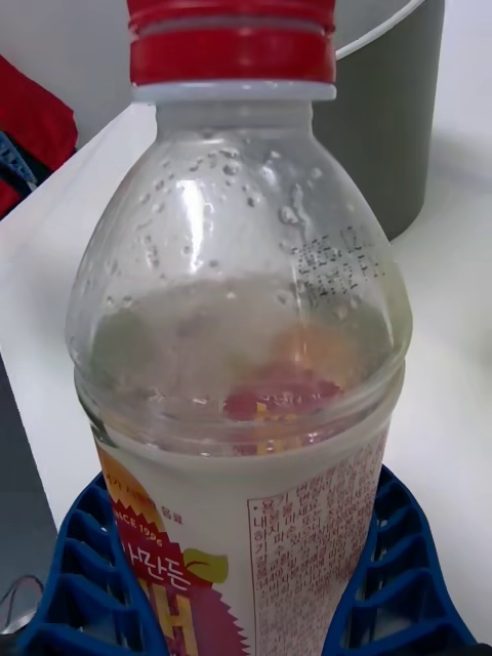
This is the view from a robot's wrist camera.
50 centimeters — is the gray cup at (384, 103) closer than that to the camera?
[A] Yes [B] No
[A]

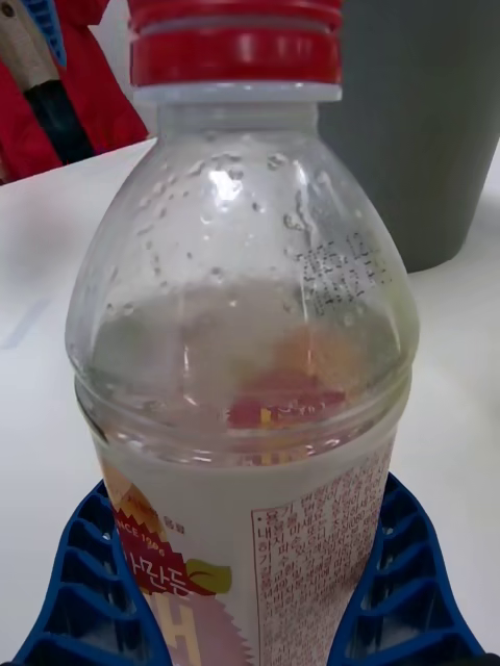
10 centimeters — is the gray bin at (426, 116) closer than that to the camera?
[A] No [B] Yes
[A]

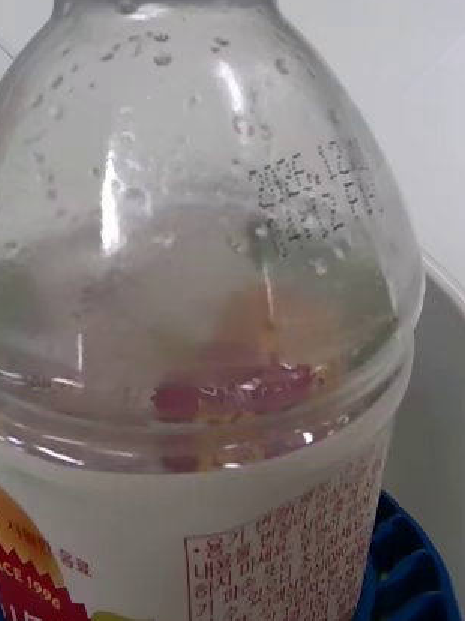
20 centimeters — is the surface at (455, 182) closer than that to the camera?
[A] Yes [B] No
[B]

